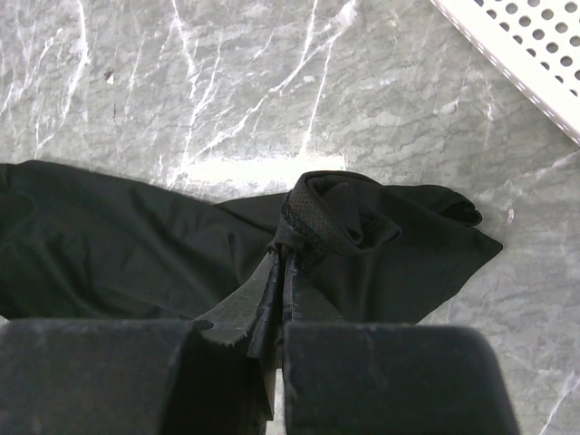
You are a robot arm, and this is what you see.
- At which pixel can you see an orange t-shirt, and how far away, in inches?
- Can't see any orange t-shirt
- Less than 6.1 inches from the camera: is that where the spot at pixel (397, 169) is?
- No
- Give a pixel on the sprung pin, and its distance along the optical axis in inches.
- Sprung pin not visible
- Can you tell if the spot at pixel (276, 140) is closer to the camera than the spot at pixel (114, 212)?
- Yes
- Find the black t-shirt. Give the pixel, then the depth in inches.
- (136, 245), 13 inches
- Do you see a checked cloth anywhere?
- No
